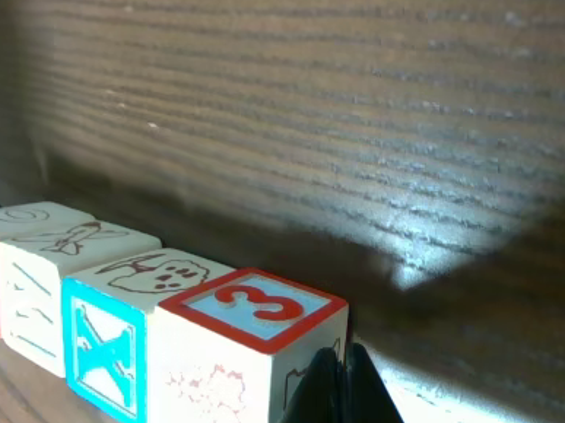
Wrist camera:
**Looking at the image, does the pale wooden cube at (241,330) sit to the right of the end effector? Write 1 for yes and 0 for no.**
0

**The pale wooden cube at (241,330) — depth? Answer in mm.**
88 mm

